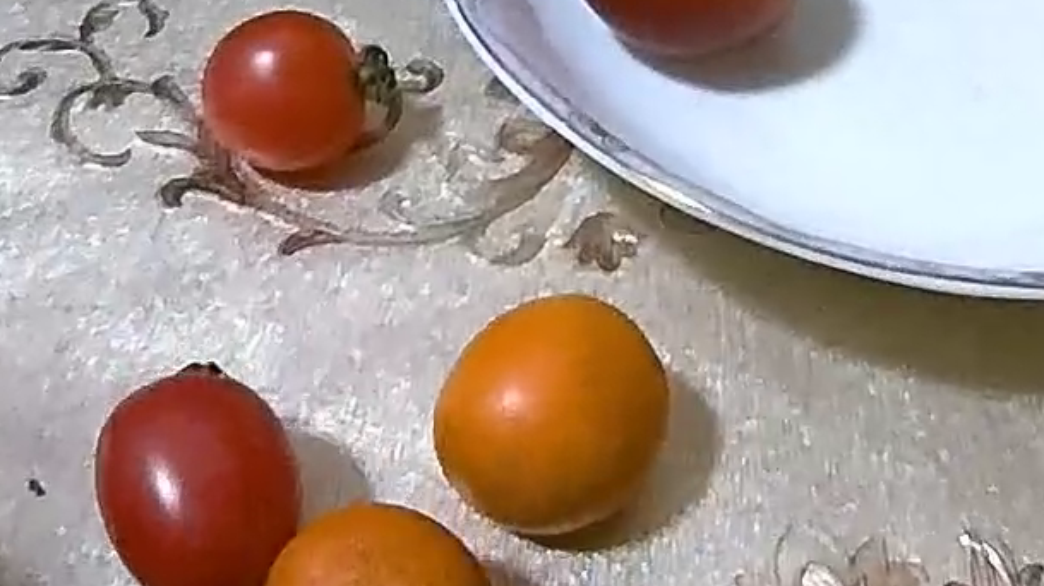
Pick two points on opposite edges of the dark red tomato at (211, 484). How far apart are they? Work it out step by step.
True size ≈ 2.7 cm
Opposite edges: (109, 531), (290, 448)
Size in pixels = √((290 - 109)² + (531 - 448)²) = 199 px
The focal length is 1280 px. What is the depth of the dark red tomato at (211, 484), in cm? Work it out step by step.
Depth = focal length · true size / size in pixels = 1280 · 2.7 / 199 = 17.4 cm
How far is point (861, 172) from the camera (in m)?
0.20
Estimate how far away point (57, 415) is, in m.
0.20
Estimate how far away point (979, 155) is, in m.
0.20
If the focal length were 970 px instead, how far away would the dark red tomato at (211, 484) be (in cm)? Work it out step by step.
Depth = focal length · true size / size in pixels = 970 · 2.7 / 199 = 13.2 cm
